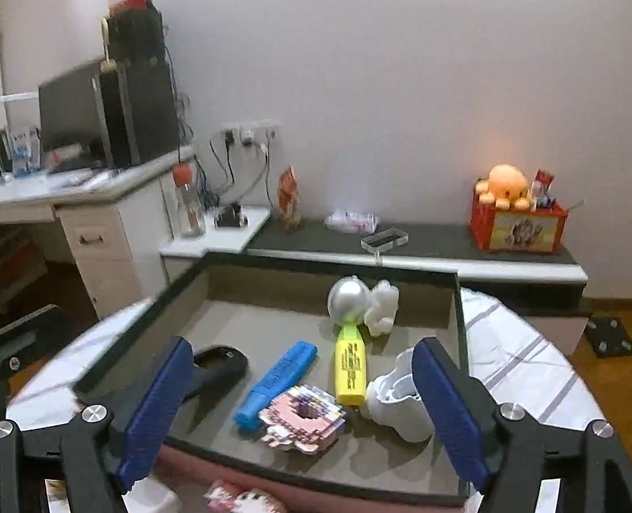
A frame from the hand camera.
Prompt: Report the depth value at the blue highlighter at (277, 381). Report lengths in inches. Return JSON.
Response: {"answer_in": 10.6}

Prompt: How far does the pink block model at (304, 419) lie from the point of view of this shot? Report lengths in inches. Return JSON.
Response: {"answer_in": 8.8}

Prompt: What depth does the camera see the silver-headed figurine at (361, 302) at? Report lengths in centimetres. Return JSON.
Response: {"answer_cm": 32.8}

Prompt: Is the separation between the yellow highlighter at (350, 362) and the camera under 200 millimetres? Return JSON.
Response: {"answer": false}

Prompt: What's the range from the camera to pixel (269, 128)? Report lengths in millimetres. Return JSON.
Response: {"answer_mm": 1249}

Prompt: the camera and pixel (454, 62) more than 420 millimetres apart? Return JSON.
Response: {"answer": true}

